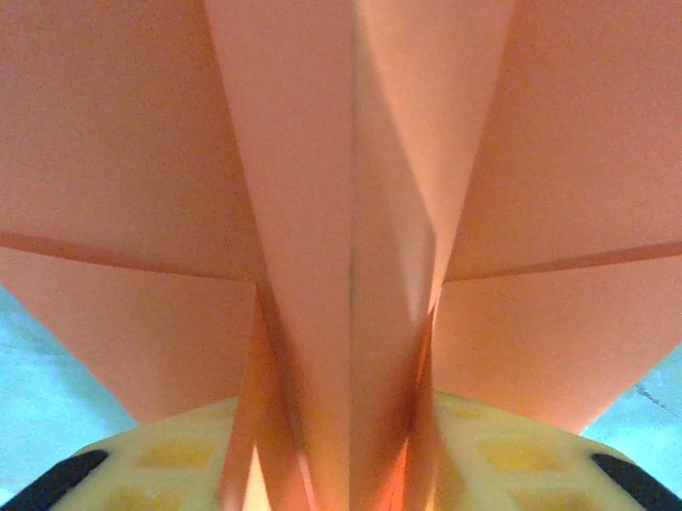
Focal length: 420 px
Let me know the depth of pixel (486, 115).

6.9 centimetres

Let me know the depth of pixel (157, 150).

7.3 centimetres

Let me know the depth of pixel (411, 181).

6.6 centimetres

